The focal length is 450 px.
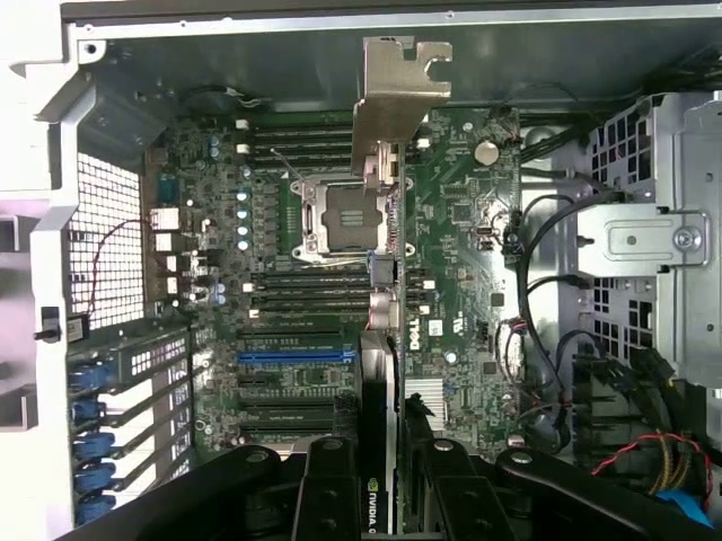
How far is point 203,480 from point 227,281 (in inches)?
11.96

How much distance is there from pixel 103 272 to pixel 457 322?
0.269 m

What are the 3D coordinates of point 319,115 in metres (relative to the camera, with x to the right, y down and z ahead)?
(-0.034, -0.135, 0.372)

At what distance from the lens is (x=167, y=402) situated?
0.340m

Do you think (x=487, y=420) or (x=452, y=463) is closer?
(x=452, y=463)

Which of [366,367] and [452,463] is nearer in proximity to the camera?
[452,463]

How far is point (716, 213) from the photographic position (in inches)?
11.37

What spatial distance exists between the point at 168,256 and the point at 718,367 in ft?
1.333

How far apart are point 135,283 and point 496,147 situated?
1.010 feet

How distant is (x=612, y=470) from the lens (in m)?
0.300

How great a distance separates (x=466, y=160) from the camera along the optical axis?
1.221 ft

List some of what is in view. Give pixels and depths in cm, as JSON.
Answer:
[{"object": "gpu", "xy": [381, 377], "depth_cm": 13.6}]

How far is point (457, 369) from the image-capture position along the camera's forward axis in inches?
14.81

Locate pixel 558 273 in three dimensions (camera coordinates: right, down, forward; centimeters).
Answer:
(17.3, -0.2, 38.4)

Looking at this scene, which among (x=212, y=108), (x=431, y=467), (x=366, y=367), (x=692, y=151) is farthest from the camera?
(x=212, y=108)

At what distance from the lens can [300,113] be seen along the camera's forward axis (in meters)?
0.372

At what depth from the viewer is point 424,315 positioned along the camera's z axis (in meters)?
0.376

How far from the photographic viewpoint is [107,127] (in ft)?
0.901
